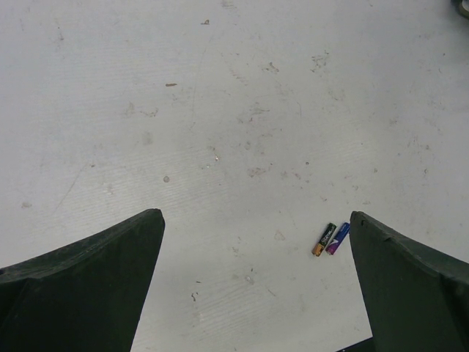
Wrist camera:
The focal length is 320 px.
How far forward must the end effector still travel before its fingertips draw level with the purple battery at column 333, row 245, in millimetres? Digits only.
98
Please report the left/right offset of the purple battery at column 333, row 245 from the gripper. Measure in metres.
right: 0.084
